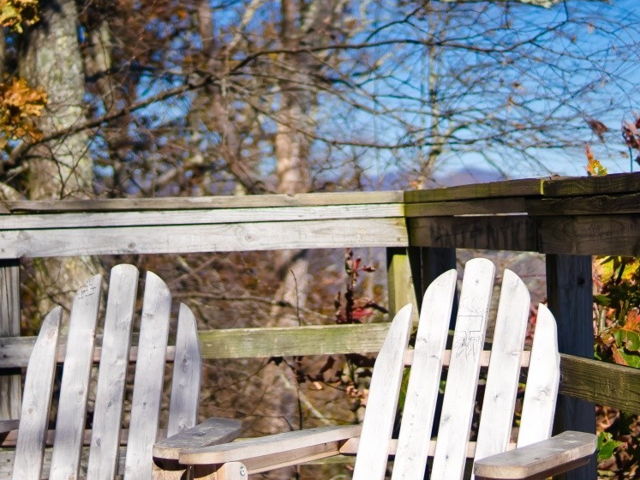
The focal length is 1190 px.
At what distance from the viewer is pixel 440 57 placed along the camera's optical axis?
20.4ft

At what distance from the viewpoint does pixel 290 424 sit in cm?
590

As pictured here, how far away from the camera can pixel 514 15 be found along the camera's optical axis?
625 cm

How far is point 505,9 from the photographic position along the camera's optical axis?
625 centimetres

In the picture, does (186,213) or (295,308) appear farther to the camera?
(295,308)

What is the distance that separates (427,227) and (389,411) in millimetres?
963

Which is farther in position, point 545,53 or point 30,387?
point 545,53

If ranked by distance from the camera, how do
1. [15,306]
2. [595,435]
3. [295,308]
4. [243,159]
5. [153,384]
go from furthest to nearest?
[243,159] → [295,308] → [15,306] → [153,384] → [595,435]

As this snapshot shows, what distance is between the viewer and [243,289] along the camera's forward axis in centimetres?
649

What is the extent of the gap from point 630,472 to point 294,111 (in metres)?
3.25

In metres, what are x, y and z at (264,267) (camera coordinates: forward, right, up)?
(7.07, -0.33, -0.17)

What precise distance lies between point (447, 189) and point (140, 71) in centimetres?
381

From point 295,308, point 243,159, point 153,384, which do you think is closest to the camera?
point 153,384

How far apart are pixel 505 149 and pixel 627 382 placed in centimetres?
394

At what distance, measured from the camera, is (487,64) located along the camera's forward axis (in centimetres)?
619

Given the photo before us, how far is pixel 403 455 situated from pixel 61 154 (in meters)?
3.71

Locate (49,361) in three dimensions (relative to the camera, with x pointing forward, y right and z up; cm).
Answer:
(293, -67, -30)

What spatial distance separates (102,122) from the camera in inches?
219

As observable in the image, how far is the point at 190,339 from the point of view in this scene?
2.86 m

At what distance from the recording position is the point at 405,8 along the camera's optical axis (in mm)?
6343

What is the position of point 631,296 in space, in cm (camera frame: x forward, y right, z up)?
(318, 83, -15)

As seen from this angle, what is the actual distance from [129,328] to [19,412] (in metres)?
0.76
